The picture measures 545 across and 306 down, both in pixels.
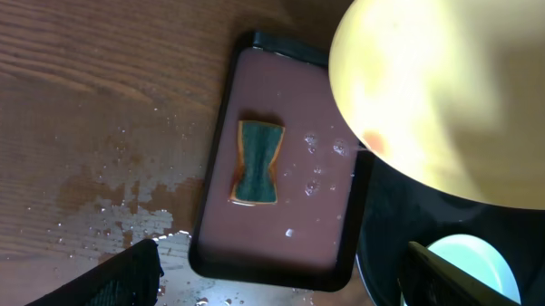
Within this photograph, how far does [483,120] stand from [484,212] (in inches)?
11.81

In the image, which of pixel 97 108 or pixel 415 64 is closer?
pixel 415 64

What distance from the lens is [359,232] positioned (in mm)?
354

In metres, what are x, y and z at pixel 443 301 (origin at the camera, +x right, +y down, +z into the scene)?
(0.042, 0.037, 0.071)

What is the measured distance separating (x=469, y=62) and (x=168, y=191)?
1.004 ft

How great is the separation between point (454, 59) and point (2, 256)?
443 millimetres

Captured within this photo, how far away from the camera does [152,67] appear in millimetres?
336

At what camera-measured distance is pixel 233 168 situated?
34.9 cm

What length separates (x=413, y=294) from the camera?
3.36 inches

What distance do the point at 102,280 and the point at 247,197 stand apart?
10.29 inches

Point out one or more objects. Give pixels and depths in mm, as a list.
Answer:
- green-and-orange sponge (257, 161): 331 mm
- small rectangular tray (287, 225): 362 mm

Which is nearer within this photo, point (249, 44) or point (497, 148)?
point (497, 148)

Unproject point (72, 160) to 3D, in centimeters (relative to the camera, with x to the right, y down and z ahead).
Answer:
(-21.6, 0.8, 32.1)

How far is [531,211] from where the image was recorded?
42.9 cm

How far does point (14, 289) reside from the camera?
1.019 ft

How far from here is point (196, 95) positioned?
1.131 ft

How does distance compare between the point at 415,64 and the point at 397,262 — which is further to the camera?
the point at 397,262

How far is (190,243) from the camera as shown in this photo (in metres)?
0.340
